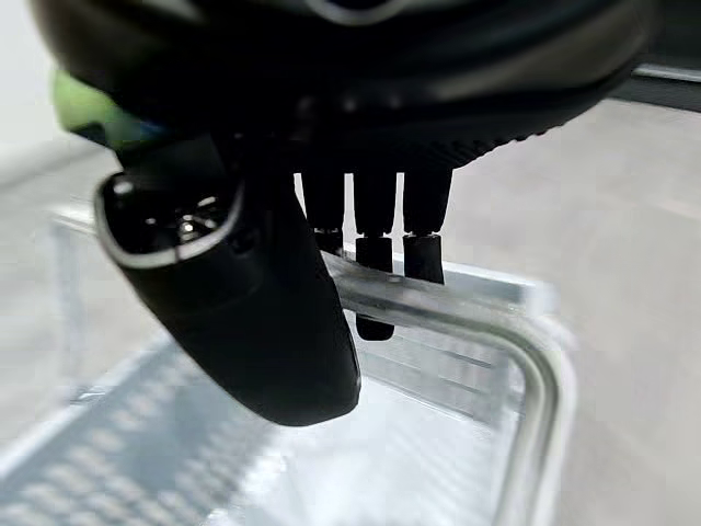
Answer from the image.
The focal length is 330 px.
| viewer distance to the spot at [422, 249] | 0.12 meters. |
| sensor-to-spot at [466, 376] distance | 0.32 meters. |
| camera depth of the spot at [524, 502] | 0.12 meters. |
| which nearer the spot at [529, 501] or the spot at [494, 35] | The spot at [494, 35]. |
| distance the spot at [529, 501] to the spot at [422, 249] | 0.10 meters. |
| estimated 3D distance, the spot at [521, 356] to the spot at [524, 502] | 0.05 meters. |
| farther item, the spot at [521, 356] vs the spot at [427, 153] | The spot at [521, 356]. |
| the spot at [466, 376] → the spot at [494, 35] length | 0.33 meters. |
